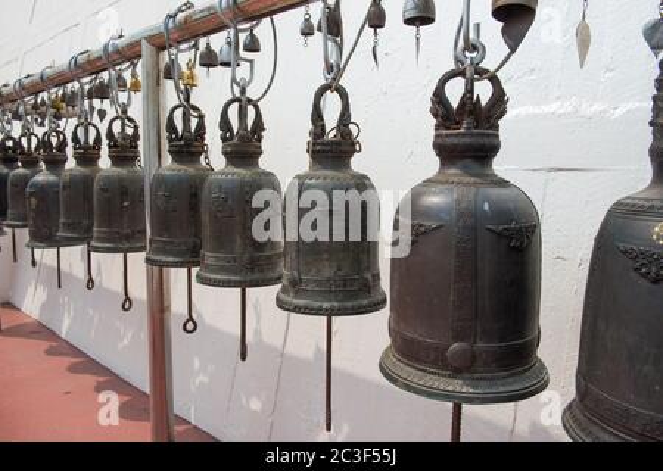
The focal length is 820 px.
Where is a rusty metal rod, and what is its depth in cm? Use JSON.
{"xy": [457, 423], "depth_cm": 145.3}
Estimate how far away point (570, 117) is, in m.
1.858
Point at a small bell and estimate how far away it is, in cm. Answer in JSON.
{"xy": [239, 215], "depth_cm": 177.7}
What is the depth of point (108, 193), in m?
2.187
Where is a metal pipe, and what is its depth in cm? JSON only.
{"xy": [153, 273], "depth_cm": 228.0}
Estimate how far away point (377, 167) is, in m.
2.309
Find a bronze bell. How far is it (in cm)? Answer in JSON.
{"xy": [339, 231], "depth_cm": 160.7}
